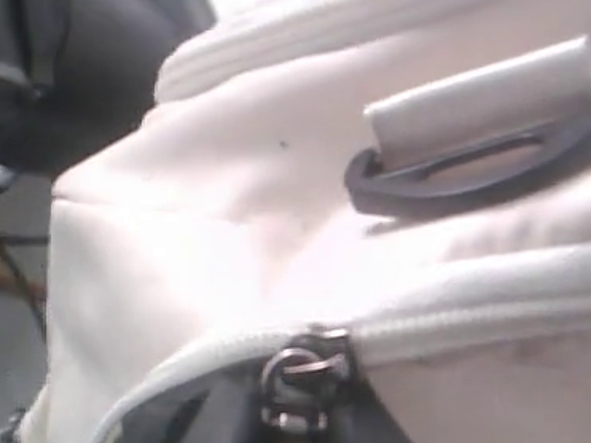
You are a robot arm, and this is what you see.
deeper object, pixel (148, 77) vs pixel (222, 419):
pixel (148, 77)
pixel (164, 8) z distance from camera (m):
0.419
camera range to pixel (96, 59) (m):
0.362
